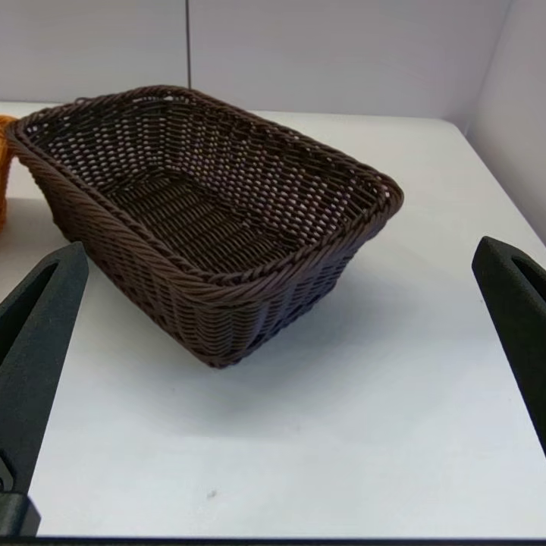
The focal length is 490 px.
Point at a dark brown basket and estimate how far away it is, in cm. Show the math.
Position in the image: (203, 220)
Opposite edges: (110, 280), (251, 113)
Apparent size = √((251 − 110)² + (280 − 113)²) = 219 px
Real size ≈ 18.6 cm
Distance from the camera = focal length × real size ÷ apparent size = 490 × 18.6 ÷ 219 = 41.6 cm
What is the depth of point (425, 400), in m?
0.31
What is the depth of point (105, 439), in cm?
28.4
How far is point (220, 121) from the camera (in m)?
0.45
